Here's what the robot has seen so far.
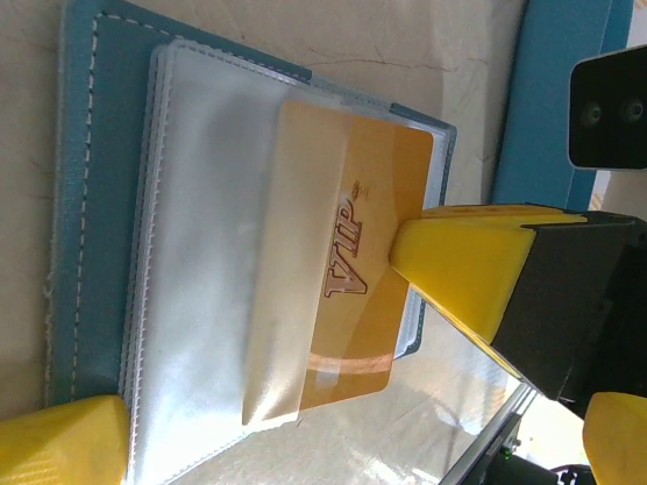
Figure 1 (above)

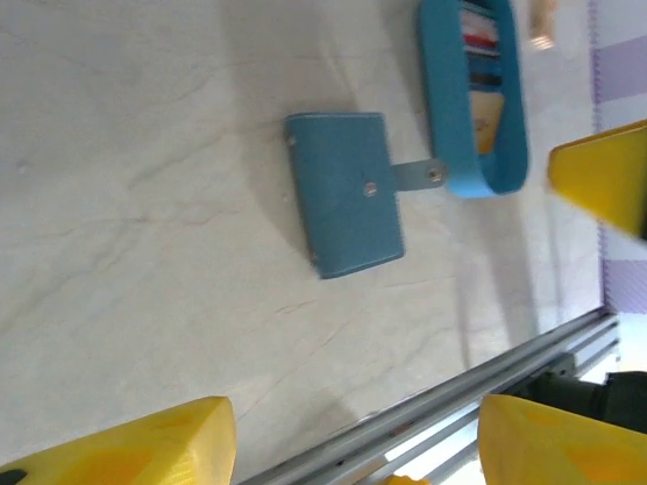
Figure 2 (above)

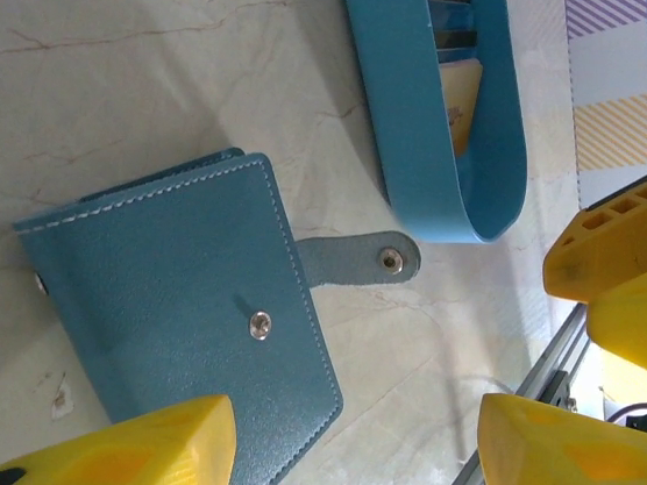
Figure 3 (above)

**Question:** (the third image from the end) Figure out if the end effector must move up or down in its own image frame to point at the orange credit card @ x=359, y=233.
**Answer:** up

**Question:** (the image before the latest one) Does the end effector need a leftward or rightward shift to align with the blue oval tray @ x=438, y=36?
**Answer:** right

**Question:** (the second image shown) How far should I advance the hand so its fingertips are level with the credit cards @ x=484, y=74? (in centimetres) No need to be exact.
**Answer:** 37cm

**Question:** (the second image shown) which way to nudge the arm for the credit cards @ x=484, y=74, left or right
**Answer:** right

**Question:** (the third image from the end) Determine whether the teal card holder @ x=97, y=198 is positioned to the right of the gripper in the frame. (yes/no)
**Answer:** no

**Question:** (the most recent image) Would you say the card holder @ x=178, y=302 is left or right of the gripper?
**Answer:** left

